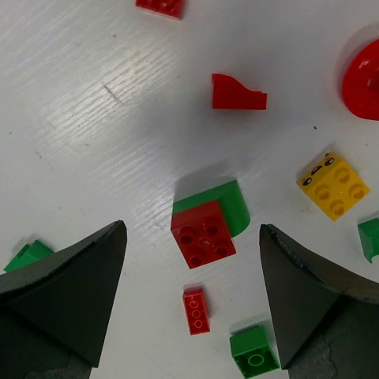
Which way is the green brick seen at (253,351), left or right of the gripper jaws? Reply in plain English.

Should be right.

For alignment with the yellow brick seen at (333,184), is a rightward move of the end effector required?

yes

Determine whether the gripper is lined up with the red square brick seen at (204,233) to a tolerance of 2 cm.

no

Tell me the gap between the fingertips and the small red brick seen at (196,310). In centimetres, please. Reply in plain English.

11.9 cm, roughly.

